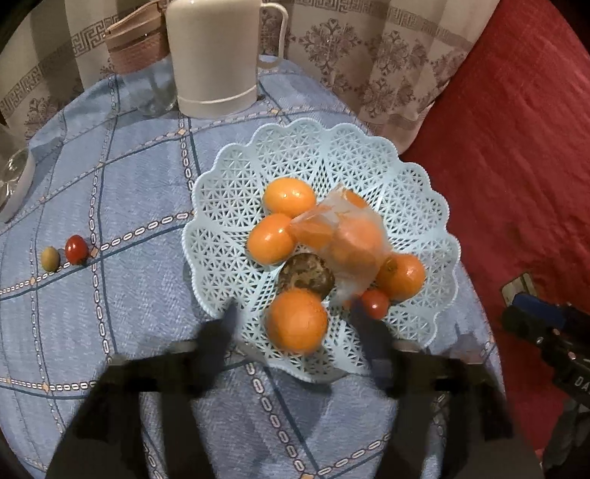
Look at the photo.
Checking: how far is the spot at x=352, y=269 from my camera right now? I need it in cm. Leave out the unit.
16.6

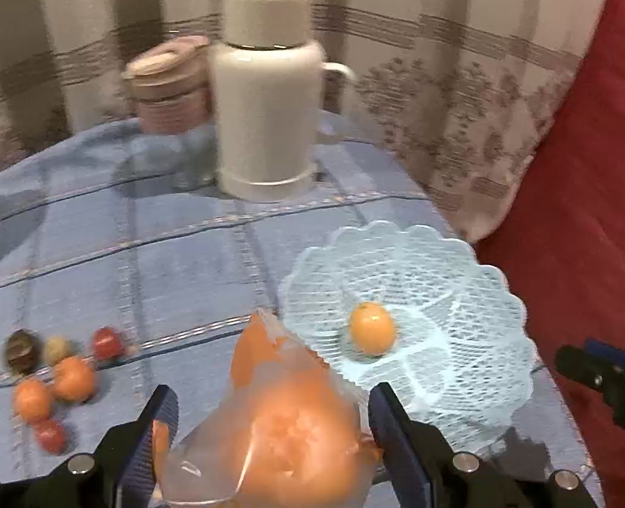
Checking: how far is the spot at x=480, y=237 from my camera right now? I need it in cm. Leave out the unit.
107.2

